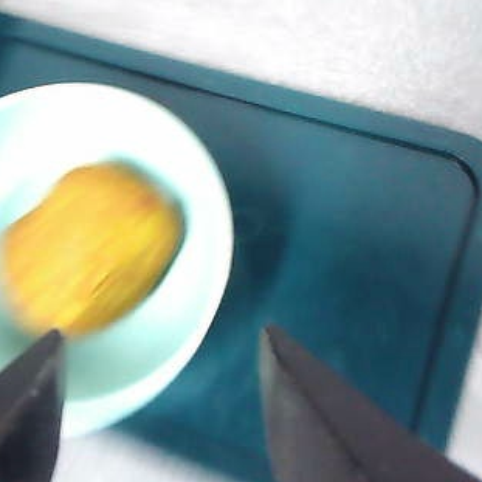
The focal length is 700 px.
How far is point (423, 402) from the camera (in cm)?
25.9
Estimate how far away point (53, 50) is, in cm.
32.6
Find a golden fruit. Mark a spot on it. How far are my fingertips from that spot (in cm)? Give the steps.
Where the fingertips would meet: at (165, 351), depth ~ 12.3 cm
Golden fruit: at (89, 247), depth ~ 25.0 cm
Forward = object depth - fingertip depth = 25.0 - 12.3 = 12.7 cm
Right of the fingertips ~ -2.6 cm
Down from the fingertips ~ -0.7 cm
Total distance = sqrt(forward**2 + right**2 + down**2) = sqrt(12.7**2 + (-2.6)**2 + (-0.7)**2) = 13.0 cm
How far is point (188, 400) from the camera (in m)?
0.274
